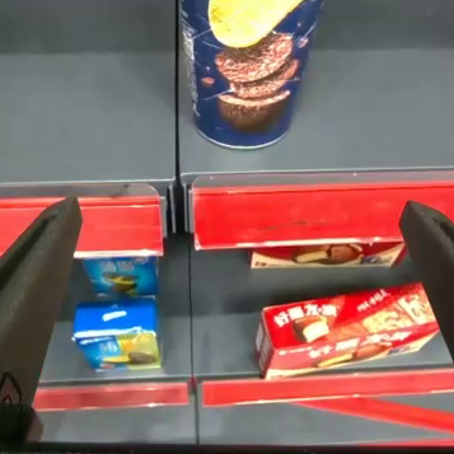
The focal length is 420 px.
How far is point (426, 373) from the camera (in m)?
0.58
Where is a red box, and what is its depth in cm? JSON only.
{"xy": [322, 333], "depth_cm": 49.5}
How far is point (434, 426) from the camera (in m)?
0.84
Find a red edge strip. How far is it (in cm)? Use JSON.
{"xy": [153, 394], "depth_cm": 56.8}
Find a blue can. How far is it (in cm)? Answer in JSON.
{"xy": [248, 33], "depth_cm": 20.3}
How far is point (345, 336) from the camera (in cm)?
49.6
